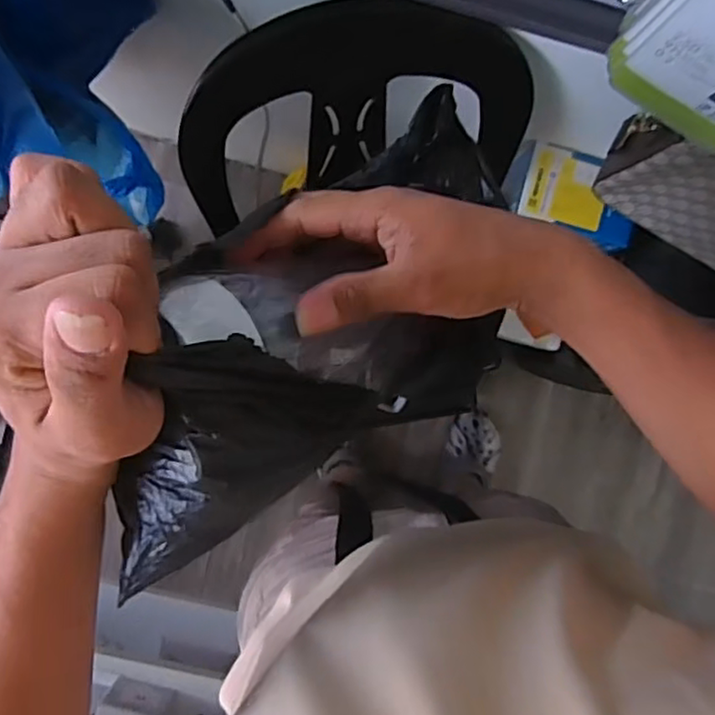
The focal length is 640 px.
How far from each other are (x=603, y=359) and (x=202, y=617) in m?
1.16

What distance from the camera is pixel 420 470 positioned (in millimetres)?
1358

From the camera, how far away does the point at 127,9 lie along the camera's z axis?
66.5 cm

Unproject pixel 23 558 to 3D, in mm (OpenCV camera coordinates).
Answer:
(-141, 83, 272)

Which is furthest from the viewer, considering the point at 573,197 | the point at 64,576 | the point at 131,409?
the point at 573,197

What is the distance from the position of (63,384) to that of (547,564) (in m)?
0.27

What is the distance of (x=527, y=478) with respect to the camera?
4.701 ft

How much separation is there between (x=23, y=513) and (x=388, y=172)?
0.26 m

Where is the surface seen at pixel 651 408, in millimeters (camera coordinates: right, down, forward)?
(156, 26, 340)

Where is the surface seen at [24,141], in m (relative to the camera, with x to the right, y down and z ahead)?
(-0.315, -0.207, 0.592)

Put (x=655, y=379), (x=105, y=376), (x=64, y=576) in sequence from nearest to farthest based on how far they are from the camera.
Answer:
(x=105, y=376)
(x=64, y=576)
(x=655, y=379)

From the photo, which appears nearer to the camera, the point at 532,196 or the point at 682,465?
the point at 682,465

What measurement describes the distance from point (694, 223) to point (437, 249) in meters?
0.50

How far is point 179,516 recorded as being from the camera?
28.4 centimetres

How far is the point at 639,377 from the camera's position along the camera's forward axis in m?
0.33

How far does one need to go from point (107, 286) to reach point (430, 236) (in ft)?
0.54

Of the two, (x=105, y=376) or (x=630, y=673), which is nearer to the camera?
(x=105, y=376)

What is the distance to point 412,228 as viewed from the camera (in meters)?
0.31

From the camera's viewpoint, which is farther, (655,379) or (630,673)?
(655,379)

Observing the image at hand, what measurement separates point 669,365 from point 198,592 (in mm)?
1187

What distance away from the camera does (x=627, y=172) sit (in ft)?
2.13

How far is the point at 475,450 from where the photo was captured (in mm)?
1332

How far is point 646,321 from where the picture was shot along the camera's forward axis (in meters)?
0.32
